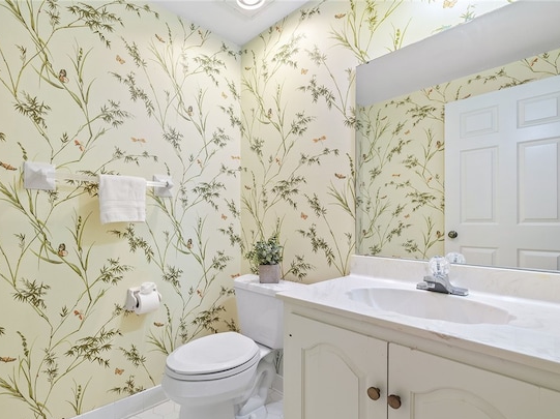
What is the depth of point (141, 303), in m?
1.462
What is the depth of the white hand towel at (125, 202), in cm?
138.3
